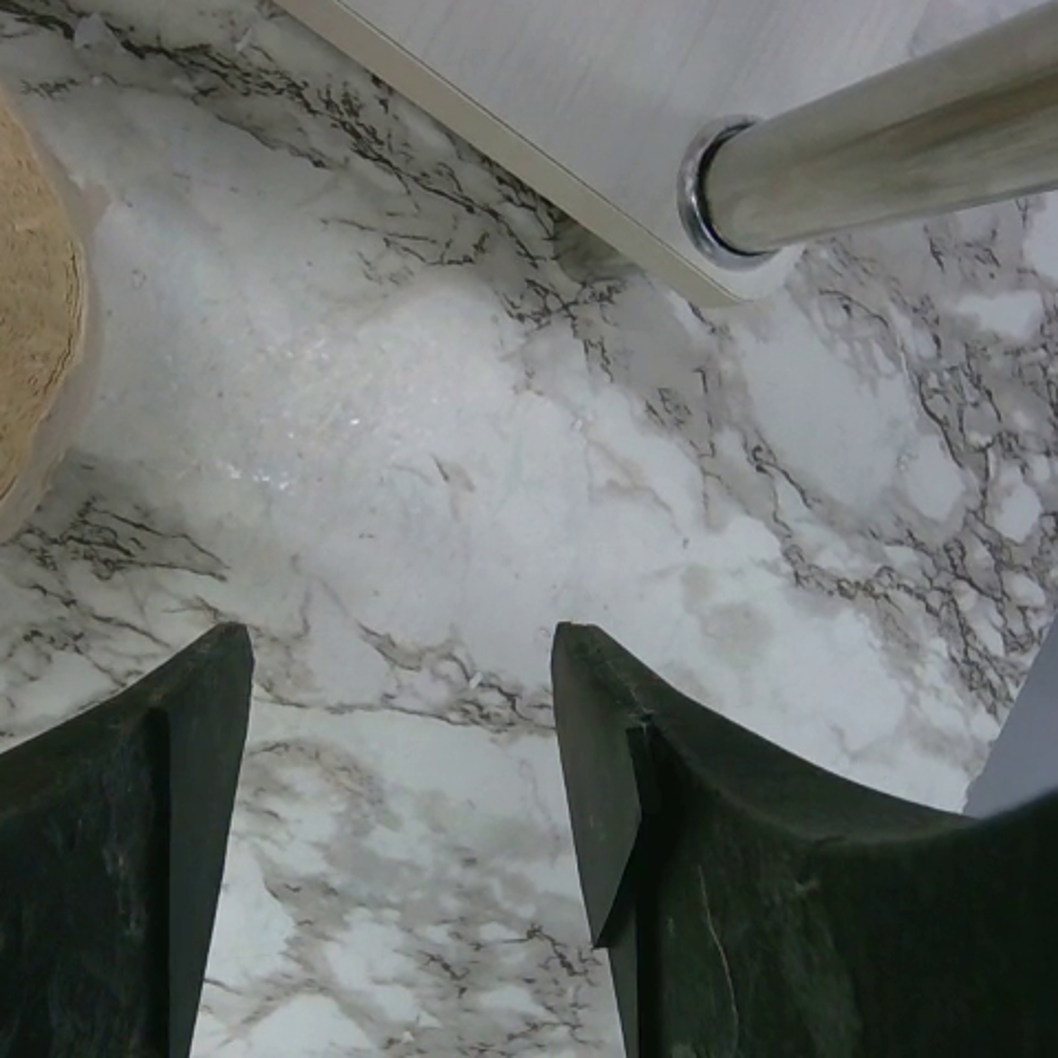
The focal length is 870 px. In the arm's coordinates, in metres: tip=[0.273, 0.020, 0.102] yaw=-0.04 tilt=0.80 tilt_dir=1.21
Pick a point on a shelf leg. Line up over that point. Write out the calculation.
Shelf leg: at (922, 122)
Going straight down, the gripper lands at: (306, 559)
Offset right in the image ≈ 0.069 m
Offset up in the image ≈ 0.080 m
Image right, in the arm's axes = (cos(yaw), sin(yaw)) = (cos(-0.04), sin(-0.04)) = (0.999, -0.040)
Image up, in the arm's axes = (-sin(yaw), cos(yaw)) = (0.040, 0.999)
Move = offset right × image right + offset up × image up = 0.069 × (0.999, -0.040) + 0.080 × (0.040, 0.999) = (0.072, 0.077) m
New position = tip + move = (0.273, 0.020) + (0.072, 0.077) = (0.345, 0.097) m
Distance to move = √(0.072² + 0.077²) = 0.105 m
Already lined up (within 0.02 m)? 0.105 ≥ 0.02, so no
